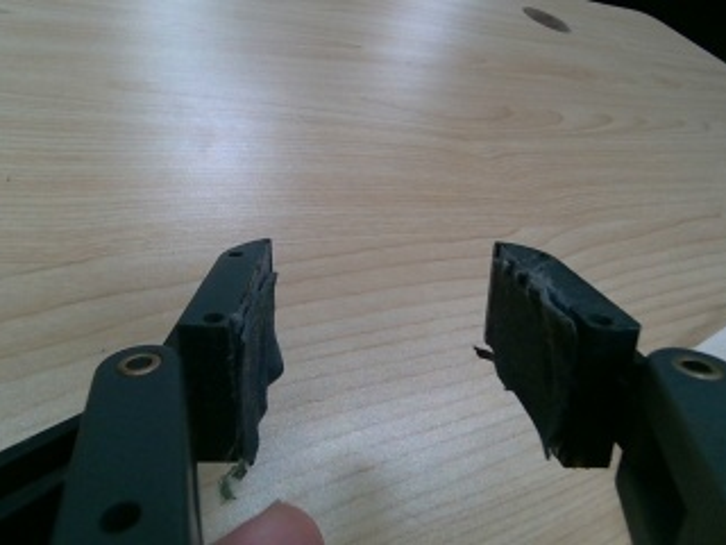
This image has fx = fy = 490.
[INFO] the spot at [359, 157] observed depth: 8in
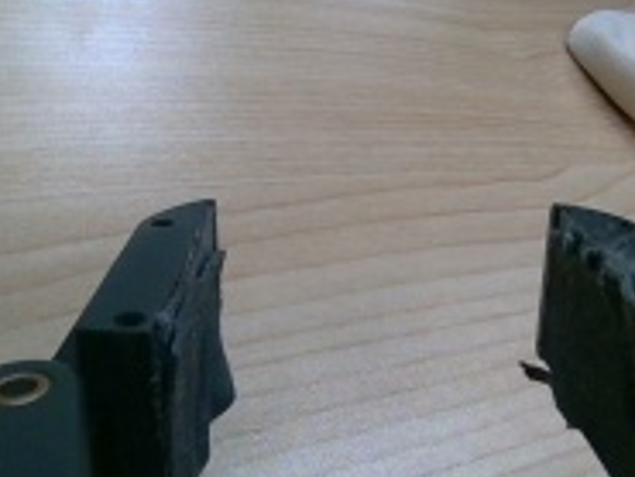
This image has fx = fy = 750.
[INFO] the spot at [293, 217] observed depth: 6in
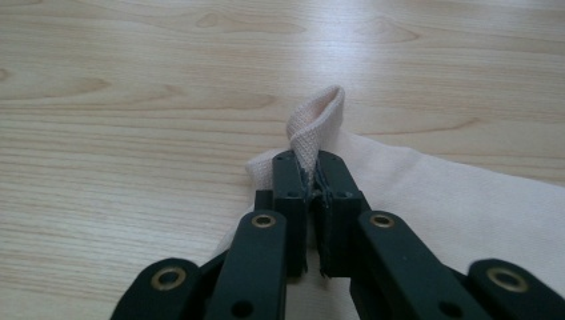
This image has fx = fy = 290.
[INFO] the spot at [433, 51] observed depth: 6in
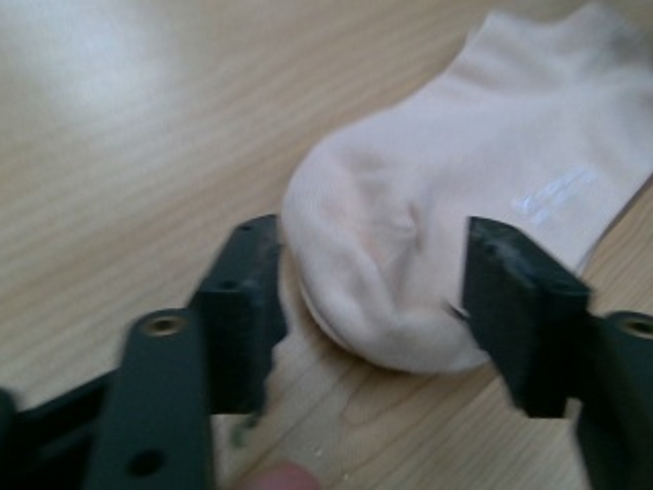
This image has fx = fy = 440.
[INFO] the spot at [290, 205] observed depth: 5in
